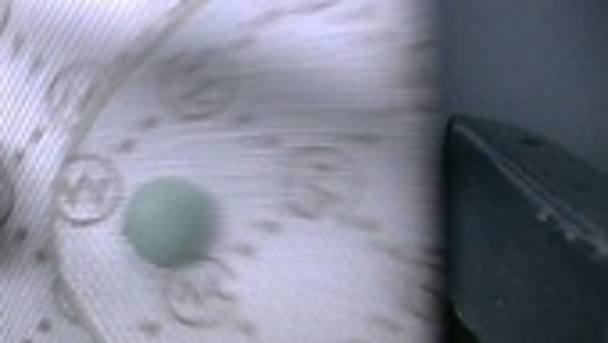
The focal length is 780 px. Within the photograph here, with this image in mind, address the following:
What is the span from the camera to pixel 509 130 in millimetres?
110

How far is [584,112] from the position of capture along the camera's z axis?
0.112m

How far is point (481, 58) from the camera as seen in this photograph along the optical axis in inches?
4.49

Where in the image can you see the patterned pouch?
(209,212)

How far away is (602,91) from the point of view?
11.1cm
